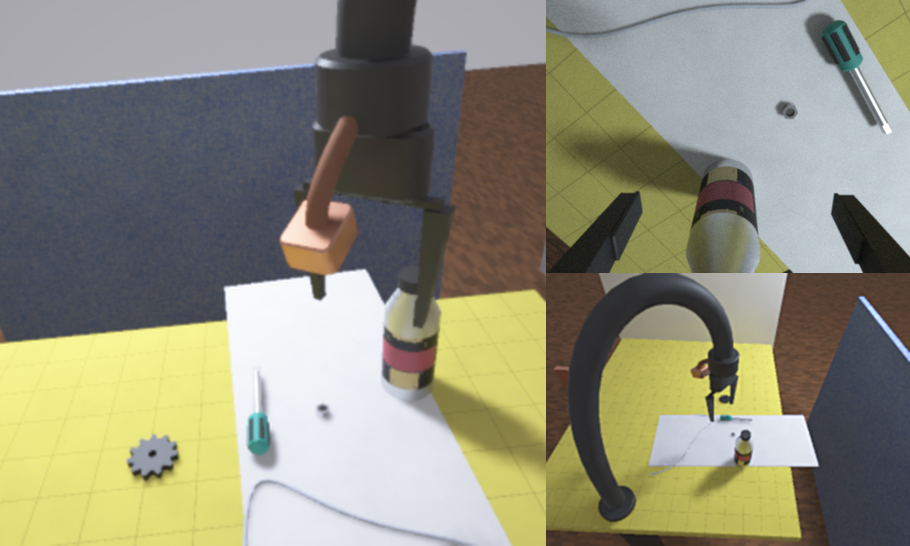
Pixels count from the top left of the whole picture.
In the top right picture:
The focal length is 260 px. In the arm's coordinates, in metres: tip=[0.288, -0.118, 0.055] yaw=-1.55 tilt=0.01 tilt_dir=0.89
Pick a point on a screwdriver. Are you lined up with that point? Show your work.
Screwdriver: pixel (850, 62)
Going straight down, the gripper lands at: (737, 99)
Error right in the picture ≈ 0.092 m
Error up in the picture ≈ 0.038 m
Picture right, in the arm's axes = (cos(yaw), sin(yaw)) = (cos(-1.55), sin(-1.55)) = (0.021, -1.000)
Picture up, in the arm's axes = (-sin(yaw), cos(yaw)) = (1.000, 0.021)
Move = error right × picture right + error up × picture up = 0.092 × (0.021, -1.000) + 0.038 × (1.000, 0.021) = (0.040, -0.091) m
Target = tip + move = (0.288, -0.118) + (0.040, -0.091) = (0.328, -0.209) m
Distance to move = √(0.040² + (-0.091)²) = 0.099 m
Lined up (within 0.02 m)? 0.099 ≥ 0.02, so no
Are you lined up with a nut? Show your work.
Nut: pixel (790, 115)
Going straight down, the gripper lands at: (737, 99)
Error right in the picture ≈ 0.050 m
Error up in the picture ≈ -0.014 m
Picture right, in the arm's axes = (cos(yaw), sin(yaw)) = (cos(-1.55), sin(-1.55)) = (0.021, -1.000)
Picture up, in the arm's axes = (-sin(yaw), cos(yaw)) = (1.000, 0.021)
Move = error right × picture right + error up × picture up = 0.050 × (0.021, -1.000) + (-0.014) × (1.000, 0.021) = (-0.013, -0.050) m
Target = tip + move = (0.288, -0.118) + (-0.013, -0.050) = (0.275, -0.168) m
Distance to move = √((-0.013)² + (-0.050)²) = 0.052 m
Lined up (within 0.02 m)? 0.052 ≥ 0.02, so no
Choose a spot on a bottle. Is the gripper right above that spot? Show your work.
Bottle: pixel (725, 221)
Going straight down, the gripper lands at: (737, 99)
Error right in the picture ≈ -0.008 m
Error up in the picture ≈ -0.063 m
Picture right, in the arm's axes = (cos(yaw), sin(yaw)) = (cos(-1.55), sin(-1.55)) = (0.021, -1.000)
Picture up, in the arm's axes = (-sin(yaw), cos(yaw)) = (1.000, 0.021)
Move = error right × picture right + error up × picture up = -0.008 × (0.021, -1.000) + (-0.063) × (1.000, 0.021) = (-0.063, 0.007) m
Target = tip + move = (0.288, -0.118) + (-0.063, 0.007) = (0.225, -0.111) m
Distance to move = √((-0.063)² + 0.007²) = 0.063 m
Lined up (within 0.02 m)? 0.063 ≥ 0.02, so no
